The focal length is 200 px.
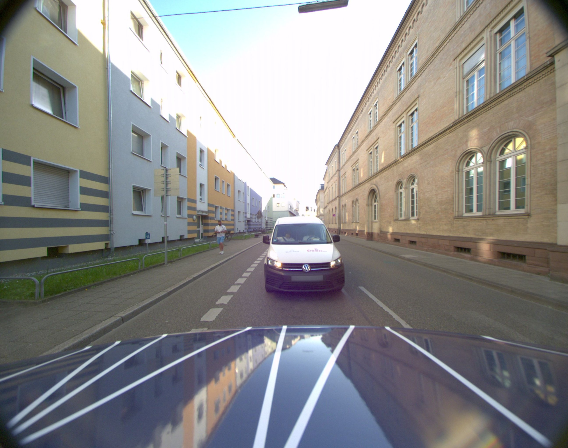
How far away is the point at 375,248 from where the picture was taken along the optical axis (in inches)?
533

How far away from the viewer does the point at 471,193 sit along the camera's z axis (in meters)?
8.51

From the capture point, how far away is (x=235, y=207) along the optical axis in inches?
955

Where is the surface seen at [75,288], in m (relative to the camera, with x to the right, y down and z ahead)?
(-4.89, 1.45, 4.66)

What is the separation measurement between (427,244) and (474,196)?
10.9 feet

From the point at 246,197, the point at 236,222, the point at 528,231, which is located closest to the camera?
the point at 528,231

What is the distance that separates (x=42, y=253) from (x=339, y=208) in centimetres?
2996

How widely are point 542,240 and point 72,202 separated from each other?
1446 centimetres

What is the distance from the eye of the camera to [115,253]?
27.3 ft

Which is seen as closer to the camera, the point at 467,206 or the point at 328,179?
the point at 467,206

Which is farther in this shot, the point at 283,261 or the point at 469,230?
the point at 469,230

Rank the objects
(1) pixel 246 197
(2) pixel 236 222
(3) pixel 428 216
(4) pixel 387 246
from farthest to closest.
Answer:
(1) pixel 246 197 → (2) pixel 236 222 → (4) pixel 387 246 → (3) pixel 428 216

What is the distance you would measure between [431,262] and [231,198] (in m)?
19.5

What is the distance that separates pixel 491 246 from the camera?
7.05m

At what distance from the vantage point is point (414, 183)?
1226cm

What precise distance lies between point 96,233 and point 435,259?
45.6ft

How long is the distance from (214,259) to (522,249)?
11015 millimetres

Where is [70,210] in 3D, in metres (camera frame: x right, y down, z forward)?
(-7.11, -0.51, 6.61)

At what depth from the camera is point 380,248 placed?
44.0 ft

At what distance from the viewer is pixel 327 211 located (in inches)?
1848

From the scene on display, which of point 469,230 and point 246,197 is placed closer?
point 469,230

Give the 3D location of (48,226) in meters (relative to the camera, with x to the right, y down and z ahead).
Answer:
(-6.95, -0.01, 5.85)

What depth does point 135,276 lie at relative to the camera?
19.5 feet
